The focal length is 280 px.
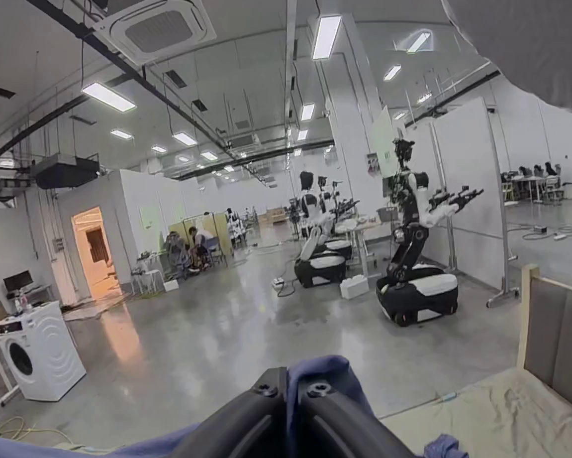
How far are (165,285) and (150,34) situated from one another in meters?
4.70

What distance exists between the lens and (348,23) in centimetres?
529.0

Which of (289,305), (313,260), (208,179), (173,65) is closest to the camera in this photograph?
(289,305)

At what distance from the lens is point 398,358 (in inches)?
69.00

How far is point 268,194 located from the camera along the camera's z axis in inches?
302.37

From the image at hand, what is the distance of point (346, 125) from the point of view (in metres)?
5.71

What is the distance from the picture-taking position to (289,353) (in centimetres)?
222.0

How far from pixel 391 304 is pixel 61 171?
22.580ft

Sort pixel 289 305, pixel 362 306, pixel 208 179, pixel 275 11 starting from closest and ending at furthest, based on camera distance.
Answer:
pixel 362 306
pixel 289 305
pixel 275 11
pixel 208 179

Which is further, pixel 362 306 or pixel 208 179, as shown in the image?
pixel 208 179

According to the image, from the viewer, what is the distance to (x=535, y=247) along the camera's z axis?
3090 millimetres

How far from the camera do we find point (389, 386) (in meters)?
1.49

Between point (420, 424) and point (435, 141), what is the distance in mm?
2963

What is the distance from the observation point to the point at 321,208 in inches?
153.33

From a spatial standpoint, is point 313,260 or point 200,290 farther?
point 200,290

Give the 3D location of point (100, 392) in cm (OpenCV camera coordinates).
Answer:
(-170.5, 143.4, 191.2)

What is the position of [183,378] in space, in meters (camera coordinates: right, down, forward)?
(-0.887, 1.262, 2.096)

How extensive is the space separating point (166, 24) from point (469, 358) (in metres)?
3.85

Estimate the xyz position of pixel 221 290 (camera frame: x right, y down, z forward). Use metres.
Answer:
(-1.113, 1.046, 4.672)

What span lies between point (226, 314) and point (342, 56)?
5.66 m

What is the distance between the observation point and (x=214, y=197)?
7550mm

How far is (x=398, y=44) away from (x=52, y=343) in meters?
9.02
